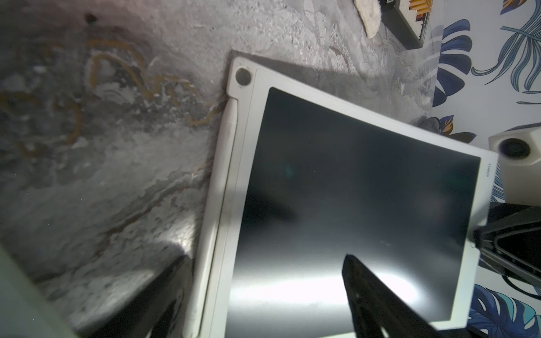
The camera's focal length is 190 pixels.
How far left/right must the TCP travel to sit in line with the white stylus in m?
0.019 to the left
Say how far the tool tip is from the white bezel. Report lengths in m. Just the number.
0.083
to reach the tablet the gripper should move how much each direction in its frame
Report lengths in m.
0.043 to the right / 0.022 up / 0.043 forward
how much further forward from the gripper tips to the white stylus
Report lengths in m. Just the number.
0.028
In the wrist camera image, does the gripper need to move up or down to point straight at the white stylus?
up
